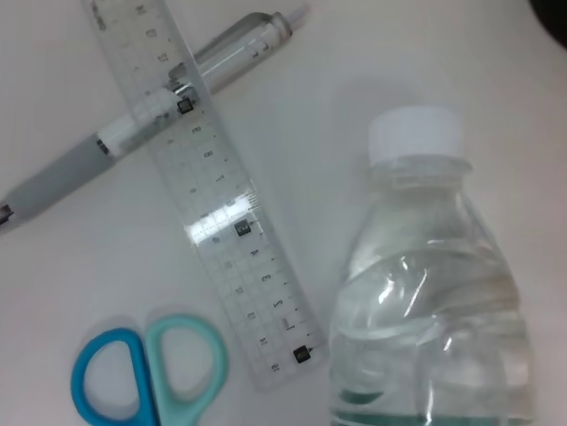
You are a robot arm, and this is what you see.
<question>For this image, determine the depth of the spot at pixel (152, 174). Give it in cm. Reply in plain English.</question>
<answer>Roughly 22.0 cm from the viewpoint.</answer>
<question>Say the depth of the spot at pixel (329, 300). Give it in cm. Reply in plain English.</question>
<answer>Approximately 21.1 cm.</answer>
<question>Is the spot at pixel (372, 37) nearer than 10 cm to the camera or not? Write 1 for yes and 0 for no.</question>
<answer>0</answer>
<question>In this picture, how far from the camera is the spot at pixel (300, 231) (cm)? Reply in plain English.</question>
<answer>Estimated at 21.5 cm.</answer>
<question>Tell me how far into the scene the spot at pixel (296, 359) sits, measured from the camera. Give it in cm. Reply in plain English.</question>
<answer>I'd say 20.7 cm.</answer>
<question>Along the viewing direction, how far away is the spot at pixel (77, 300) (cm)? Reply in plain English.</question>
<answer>Its depth is about 21.2 cm.</answer>
